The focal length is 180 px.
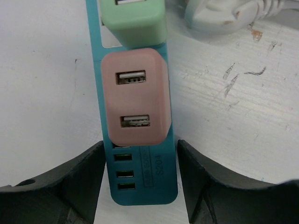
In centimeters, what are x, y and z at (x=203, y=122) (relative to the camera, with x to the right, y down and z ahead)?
(4.1, 0.7, 14.7)

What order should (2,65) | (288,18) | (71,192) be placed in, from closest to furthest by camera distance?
(71,192)
(288,18)
(2,65)

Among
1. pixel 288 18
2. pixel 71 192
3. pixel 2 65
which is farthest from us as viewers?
pixel 2 65

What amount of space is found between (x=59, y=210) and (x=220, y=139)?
0.12 metres

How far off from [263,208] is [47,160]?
17.2 cm

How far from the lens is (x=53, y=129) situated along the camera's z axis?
6.24 inches

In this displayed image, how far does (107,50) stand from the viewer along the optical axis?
0.12 meters

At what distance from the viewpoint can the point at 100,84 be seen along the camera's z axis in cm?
11.8

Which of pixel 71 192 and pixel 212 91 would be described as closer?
pixel 71 192

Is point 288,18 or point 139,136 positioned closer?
point 139,136

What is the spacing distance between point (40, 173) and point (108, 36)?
0.451ft

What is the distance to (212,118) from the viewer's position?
146mm

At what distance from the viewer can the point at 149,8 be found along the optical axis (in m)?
0.07

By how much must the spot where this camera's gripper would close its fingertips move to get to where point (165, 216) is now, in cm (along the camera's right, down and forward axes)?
(2.0, 6.8, 1.3)

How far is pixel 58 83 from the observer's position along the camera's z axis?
0.15 metres

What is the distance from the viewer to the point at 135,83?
0.09 meters

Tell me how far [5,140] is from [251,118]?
21.5 centimetres

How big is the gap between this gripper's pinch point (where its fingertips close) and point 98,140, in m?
0.04

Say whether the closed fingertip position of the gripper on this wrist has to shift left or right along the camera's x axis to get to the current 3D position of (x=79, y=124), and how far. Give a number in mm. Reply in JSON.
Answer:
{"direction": "left", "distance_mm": 55}

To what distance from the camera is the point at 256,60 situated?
0.451ft

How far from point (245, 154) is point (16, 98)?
7.92 inches

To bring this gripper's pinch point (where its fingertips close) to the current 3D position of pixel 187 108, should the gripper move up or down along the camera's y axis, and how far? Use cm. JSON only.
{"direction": "up", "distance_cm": 2.9}

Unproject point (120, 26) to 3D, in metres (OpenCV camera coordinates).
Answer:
(-0.014, -0.038, 0.079)

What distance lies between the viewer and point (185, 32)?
139mm

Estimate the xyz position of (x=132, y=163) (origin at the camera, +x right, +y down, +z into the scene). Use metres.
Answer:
(-0.013, 0.034, 0.124)

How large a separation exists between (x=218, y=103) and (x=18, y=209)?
0.14 meters

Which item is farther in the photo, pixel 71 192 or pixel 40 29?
pixel 40 29
